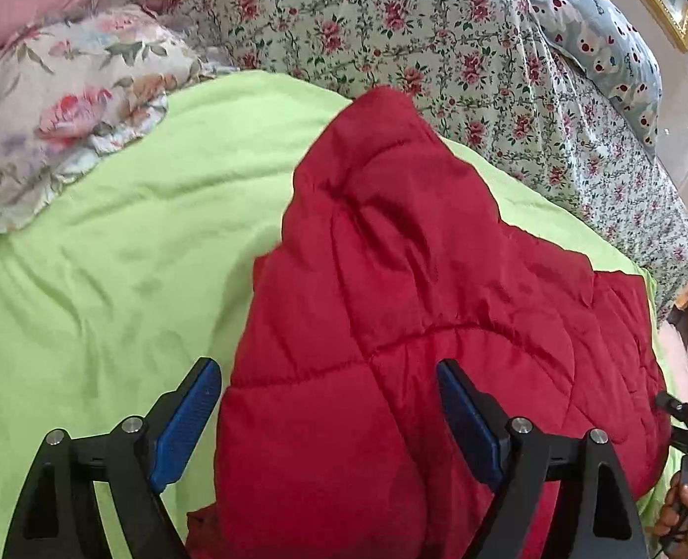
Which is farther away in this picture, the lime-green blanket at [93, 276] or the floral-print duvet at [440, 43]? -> floral-print duvet
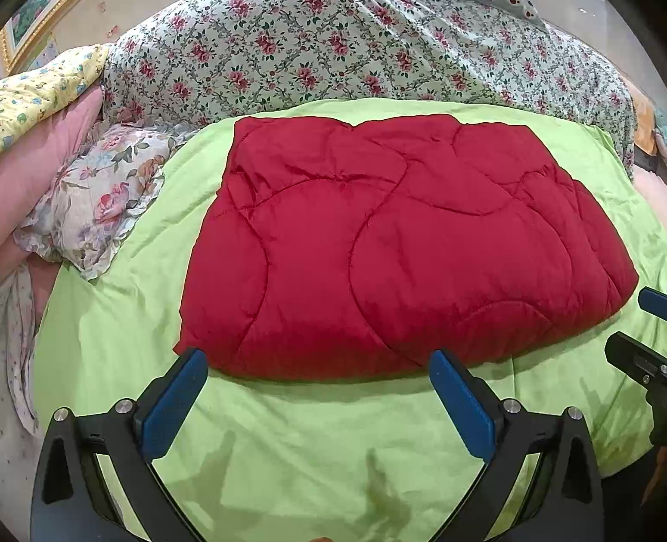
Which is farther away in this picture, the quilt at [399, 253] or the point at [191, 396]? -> quilt at [399, 253]
